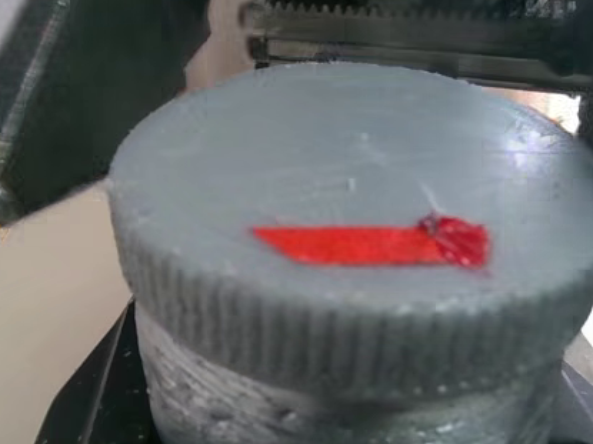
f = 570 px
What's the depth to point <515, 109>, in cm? 6.8cm
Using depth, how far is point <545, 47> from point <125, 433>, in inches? 3.4in
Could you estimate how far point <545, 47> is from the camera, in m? 0.095m
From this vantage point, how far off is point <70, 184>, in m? 0.065m
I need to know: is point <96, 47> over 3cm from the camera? yes
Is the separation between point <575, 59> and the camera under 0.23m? yes
